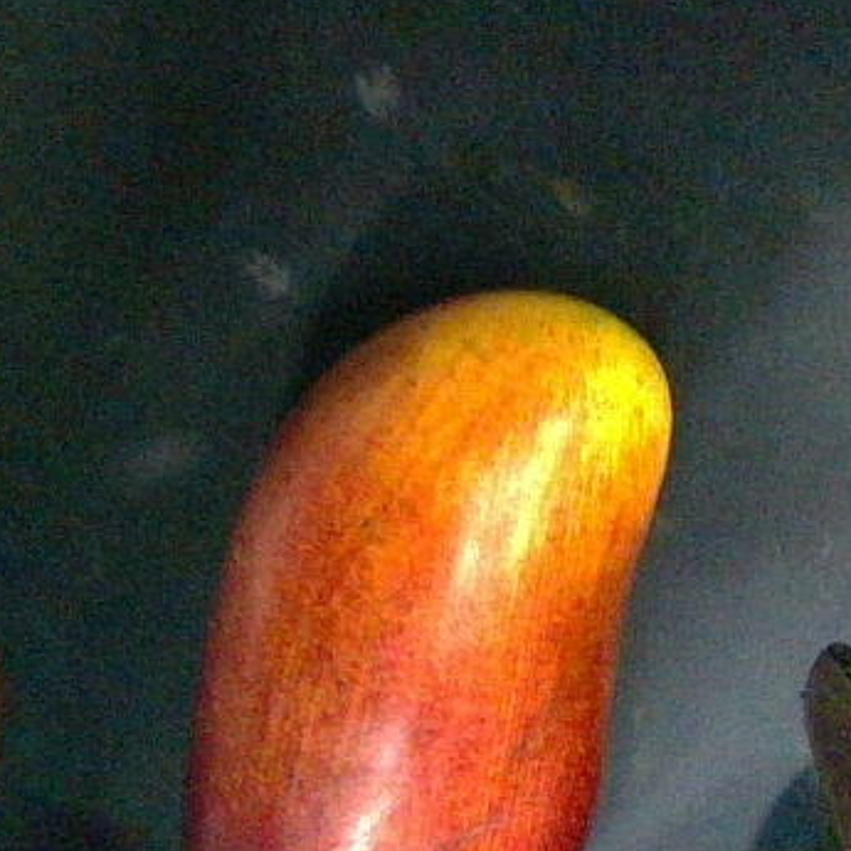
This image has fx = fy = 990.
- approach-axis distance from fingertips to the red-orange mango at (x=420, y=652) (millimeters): 20
